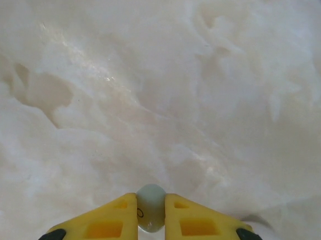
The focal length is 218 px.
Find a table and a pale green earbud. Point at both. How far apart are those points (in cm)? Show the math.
Table: pixel (137, 88), depth: about 13.3 cm
Pale green earbud: pixel (150, 209), depth: about 8.5 cm
Gap in the image plane: about 5.5 cm
Depth gap = 13.3 - 8.5 = 4.8 cm
Distance = sqrt(gap in the image plane^2 + depth gap^2) = sqrt(5.5^2 + 4.8^2) = 7.3 cm
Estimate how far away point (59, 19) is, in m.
0.13
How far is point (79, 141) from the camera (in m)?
0.14
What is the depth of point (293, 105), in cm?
13.3
